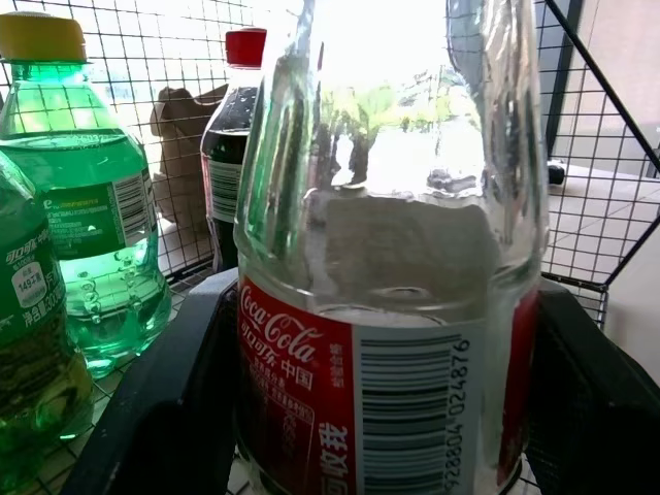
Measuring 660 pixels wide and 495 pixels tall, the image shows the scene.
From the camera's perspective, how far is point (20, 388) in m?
0.14

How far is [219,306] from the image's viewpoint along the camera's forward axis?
71 mm

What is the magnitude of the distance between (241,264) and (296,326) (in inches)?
0.60

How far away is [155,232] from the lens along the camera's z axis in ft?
0.66

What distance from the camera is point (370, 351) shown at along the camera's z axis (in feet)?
0.18

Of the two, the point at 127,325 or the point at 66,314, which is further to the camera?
the point at 127,325

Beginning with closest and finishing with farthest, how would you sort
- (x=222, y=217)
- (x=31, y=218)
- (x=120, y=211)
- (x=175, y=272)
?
(x=31, y=218) → (x=120, y=211) → (x=222, y=217) → (x=175, y=272)

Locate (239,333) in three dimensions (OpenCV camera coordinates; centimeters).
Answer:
(-1.5, 1.4, 6.9)

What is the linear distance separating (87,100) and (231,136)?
0.06 m

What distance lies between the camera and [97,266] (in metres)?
0.18

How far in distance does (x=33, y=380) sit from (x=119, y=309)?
0.182 ft

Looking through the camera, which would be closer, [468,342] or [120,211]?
[468,342]

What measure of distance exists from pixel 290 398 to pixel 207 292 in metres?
0.03

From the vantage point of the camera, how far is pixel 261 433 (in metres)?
0.07

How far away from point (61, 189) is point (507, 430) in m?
0.17

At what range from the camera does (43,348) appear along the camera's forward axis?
0.461ft

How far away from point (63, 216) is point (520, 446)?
17.5 cm

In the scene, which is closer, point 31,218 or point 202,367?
point 202,367

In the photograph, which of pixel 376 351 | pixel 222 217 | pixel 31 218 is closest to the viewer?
pixel 376 351

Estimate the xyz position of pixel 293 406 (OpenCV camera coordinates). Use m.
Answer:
(-0.005, 0.023, 0.060)

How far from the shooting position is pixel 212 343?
0.07 meters

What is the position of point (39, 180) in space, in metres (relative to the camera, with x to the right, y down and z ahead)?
(-0.113, -0.027, 0.157)

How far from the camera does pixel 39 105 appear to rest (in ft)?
0.53
